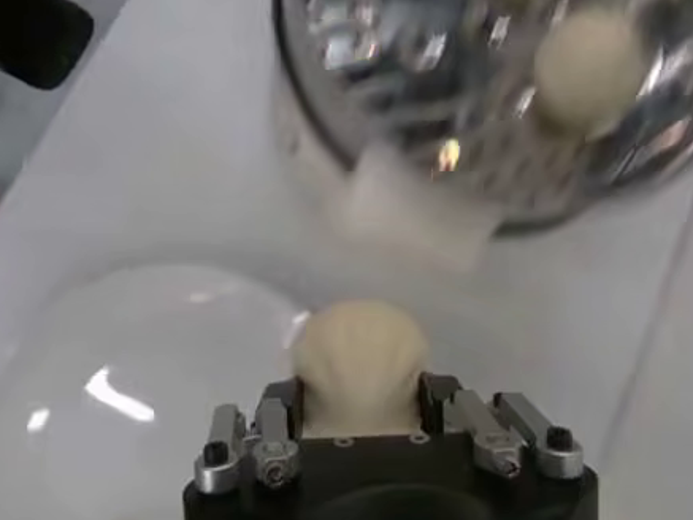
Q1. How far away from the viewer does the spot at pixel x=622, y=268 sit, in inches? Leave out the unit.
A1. 21.6

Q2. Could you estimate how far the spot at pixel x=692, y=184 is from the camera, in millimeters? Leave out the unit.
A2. 576

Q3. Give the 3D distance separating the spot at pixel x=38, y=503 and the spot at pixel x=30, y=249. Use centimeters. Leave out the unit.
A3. 20.2

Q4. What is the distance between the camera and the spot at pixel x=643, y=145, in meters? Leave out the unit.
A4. 0.337

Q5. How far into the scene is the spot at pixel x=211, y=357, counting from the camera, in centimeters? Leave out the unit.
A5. 43.9

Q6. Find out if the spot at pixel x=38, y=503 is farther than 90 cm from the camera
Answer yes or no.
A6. No.

